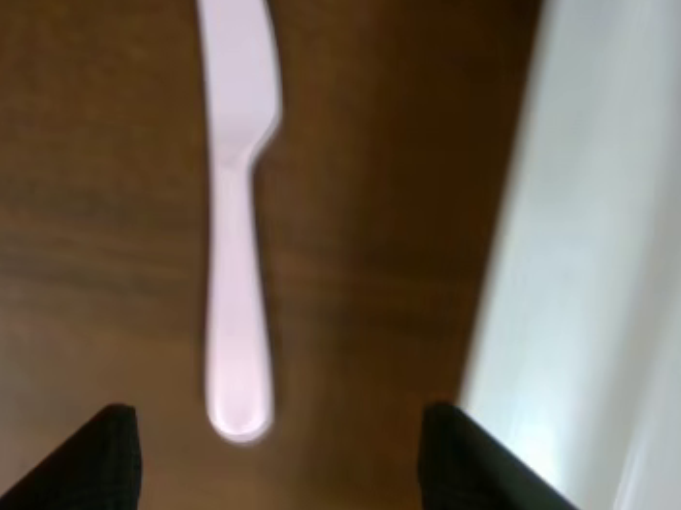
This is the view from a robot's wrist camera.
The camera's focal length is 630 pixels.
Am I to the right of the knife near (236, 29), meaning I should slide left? Yes
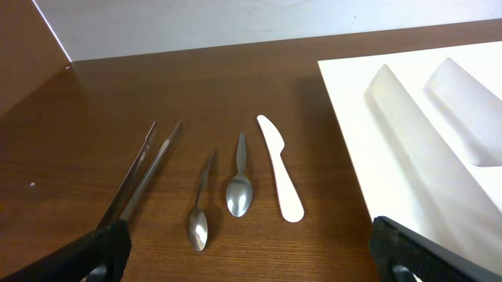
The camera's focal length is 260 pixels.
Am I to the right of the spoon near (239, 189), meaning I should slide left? Yes
